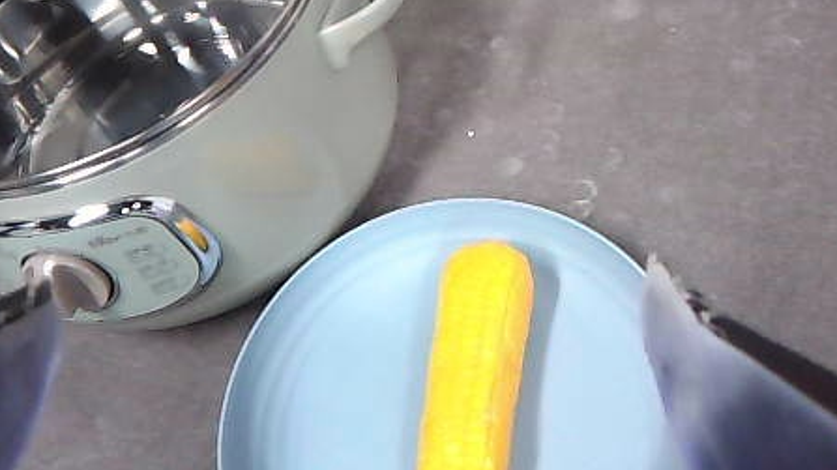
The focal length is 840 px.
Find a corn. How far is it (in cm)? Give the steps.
Pixel: (478, 396)
Endpoints: (426, 399), (515, 412)
Span in the image = √((515 − 426)² + (412 − 399)²) = 90 px
True span ≈ 3.5 cm
Distance = focal length × true span / span in the image = 840 × 3.5 / 90 = 32.7 cm
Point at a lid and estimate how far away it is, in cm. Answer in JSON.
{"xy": [158, 30], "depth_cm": 51.0}
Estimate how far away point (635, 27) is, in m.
0.481
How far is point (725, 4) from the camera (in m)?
0.470
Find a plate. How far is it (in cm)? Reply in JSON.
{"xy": [308, 444], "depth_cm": 37.5}
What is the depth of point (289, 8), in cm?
36.4
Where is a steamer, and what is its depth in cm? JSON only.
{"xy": [289, 145], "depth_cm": 37.5}
